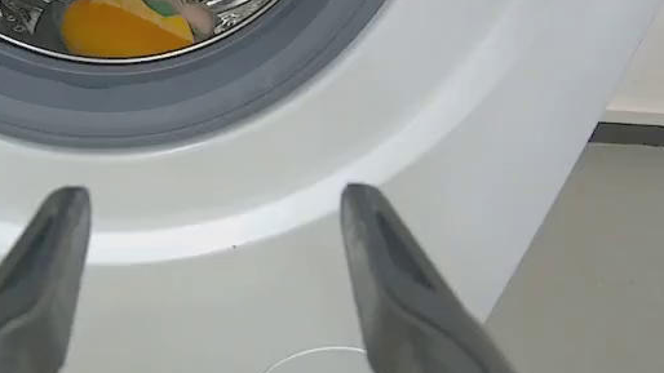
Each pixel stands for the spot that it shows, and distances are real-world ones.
Distance from pixel [97, 167] to pixel [328, 217]?
Answer:
15.1 cm
Measure pixel [566, 146] to pixel [597, 58], straight line.
Answer:
6.1 cm
Range to pixel [385, 136]?
Answer:
40.1 cm
Distance from camera to pixel [566, 146]: does it exceed 100 cm? Write 1 for yes and 0 for no.
Answer:
0
